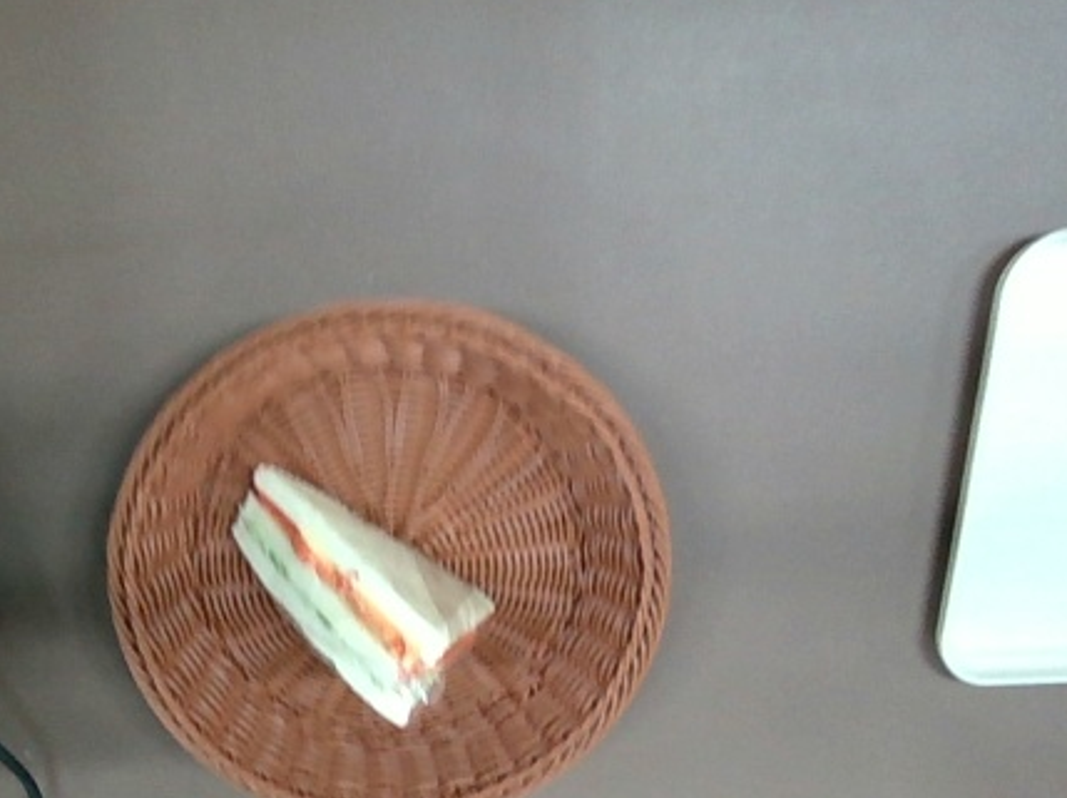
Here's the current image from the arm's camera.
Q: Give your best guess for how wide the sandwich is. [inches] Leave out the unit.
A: 2.6
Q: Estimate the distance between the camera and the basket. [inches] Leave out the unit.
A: 19.9
